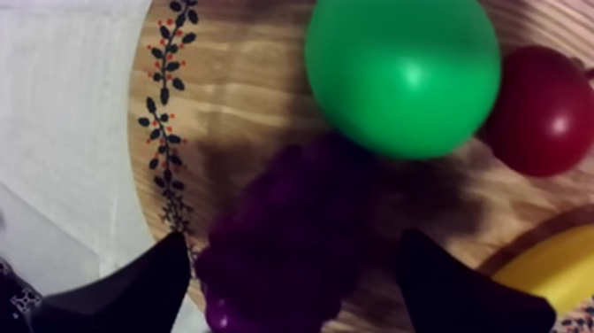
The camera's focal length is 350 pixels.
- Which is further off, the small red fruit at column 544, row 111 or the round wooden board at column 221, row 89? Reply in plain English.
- Comparing the small red fruit at column 544, row 111 with the round wooden board at column 221, row 89, the object at greater depth is the round wooden board.
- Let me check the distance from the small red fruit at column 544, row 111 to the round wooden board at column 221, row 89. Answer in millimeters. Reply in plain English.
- Measured point to point, the small red fruit at column 544, row 111 and the round wooden board at column 221, row 89 are 133 mm apart.
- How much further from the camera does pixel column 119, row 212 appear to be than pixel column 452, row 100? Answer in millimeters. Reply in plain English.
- Along the viewing axis, pixel column 119, row 212 lies beyond pixel column 452, row 100 by 116 mm.
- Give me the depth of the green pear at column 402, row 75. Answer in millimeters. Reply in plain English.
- Looking through the camera, the green pear at column 402, row 75 is about 82 mm away.
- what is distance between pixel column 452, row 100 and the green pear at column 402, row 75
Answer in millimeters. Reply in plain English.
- The direct distance between pixel column 452, row 100 and the green pear at column 402, row 75 works out to 16 mm.
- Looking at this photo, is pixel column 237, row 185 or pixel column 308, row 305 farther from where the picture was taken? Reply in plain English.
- Of the pair pixel column 237, row 185 and pixel column 308, row 305, the one farther out is pixel column 237, row 185.
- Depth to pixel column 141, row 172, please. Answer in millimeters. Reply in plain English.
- The camera's distance to pixel column 141, row 172 comes out to 172 mm.
